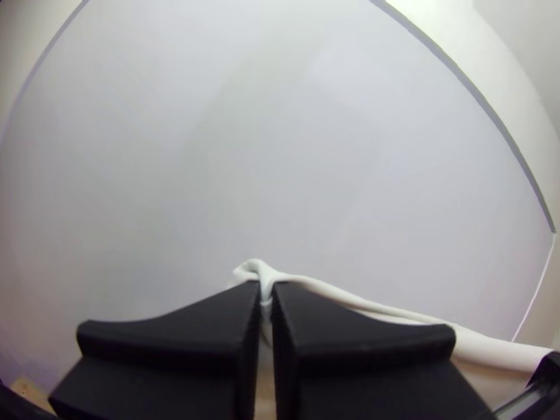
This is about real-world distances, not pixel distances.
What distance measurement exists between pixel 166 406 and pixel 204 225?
1.491ft

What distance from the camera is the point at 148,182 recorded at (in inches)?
17.68

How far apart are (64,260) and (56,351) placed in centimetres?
27.4

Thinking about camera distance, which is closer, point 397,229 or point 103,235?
point 103,235

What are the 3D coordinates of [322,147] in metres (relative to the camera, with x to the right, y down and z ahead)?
(0.081, -0.119, 0.497)

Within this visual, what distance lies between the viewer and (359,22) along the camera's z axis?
501 mm

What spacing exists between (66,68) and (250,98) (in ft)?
1.48

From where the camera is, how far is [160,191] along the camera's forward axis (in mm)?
454

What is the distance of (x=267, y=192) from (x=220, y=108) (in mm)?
182

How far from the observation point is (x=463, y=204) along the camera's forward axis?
1.766 ft

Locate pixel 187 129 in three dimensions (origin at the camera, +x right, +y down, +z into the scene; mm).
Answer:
(-170, -150, 458)

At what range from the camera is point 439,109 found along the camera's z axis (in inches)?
20.67

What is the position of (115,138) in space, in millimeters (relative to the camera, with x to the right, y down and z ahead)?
(-315, -140, 435)

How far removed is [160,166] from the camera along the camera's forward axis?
1.484ft

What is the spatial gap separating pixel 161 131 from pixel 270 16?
0.34m

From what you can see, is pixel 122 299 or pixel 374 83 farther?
pixel 374 83

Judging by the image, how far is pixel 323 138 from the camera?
0.50 meters

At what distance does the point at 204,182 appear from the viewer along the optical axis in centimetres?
46.7

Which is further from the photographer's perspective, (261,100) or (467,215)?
(467,215)

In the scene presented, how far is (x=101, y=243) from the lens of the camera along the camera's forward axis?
1.437 feet

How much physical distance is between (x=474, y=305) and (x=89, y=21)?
1.24 metres
